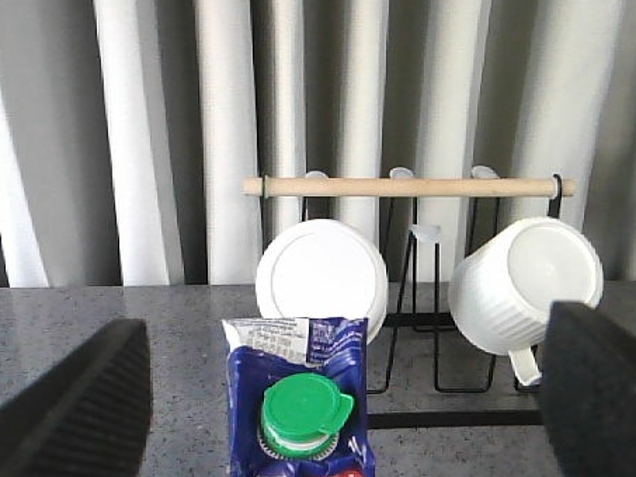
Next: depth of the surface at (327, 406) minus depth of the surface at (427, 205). -355 millimeters
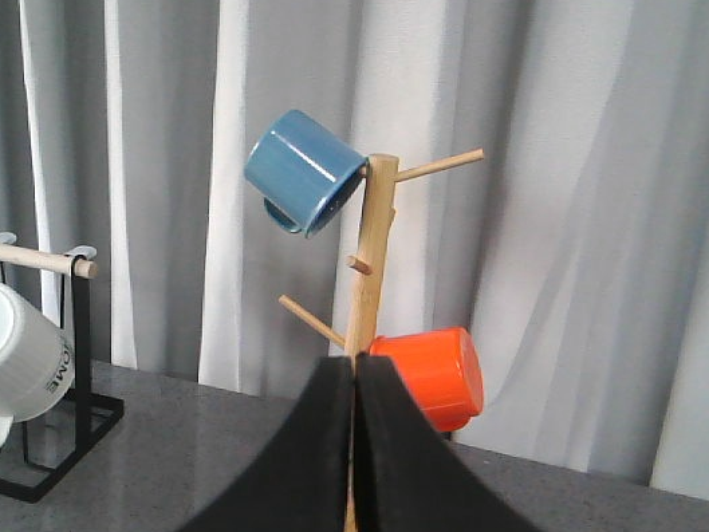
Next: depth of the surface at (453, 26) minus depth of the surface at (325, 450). 434 millimeters
